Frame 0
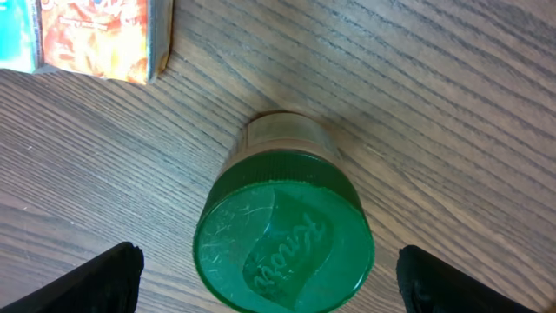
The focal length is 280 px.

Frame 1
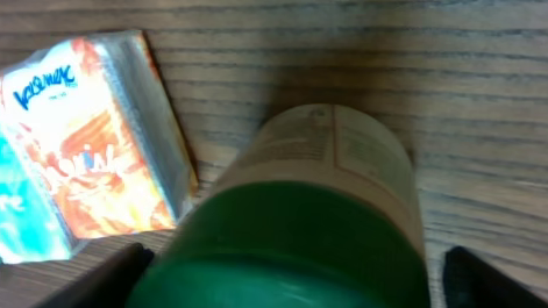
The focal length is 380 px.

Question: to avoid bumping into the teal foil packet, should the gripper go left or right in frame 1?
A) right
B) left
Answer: A

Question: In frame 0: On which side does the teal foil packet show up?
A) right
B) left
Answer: B

